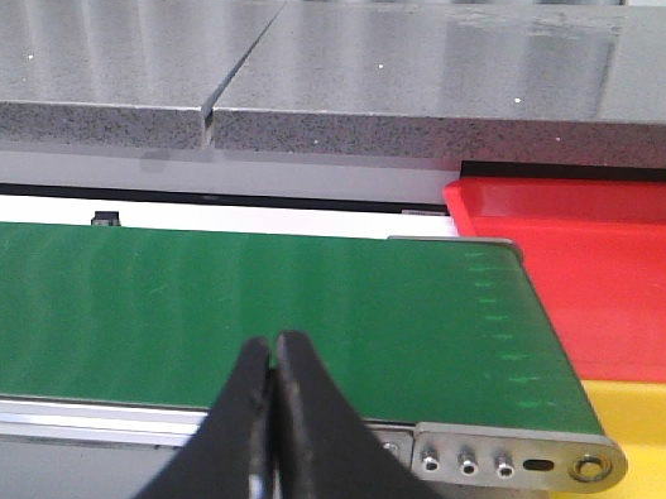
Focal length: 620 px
Measured left/right from the fingertips, the red tray located at x=589, y=268 sits 24.1 cm right.
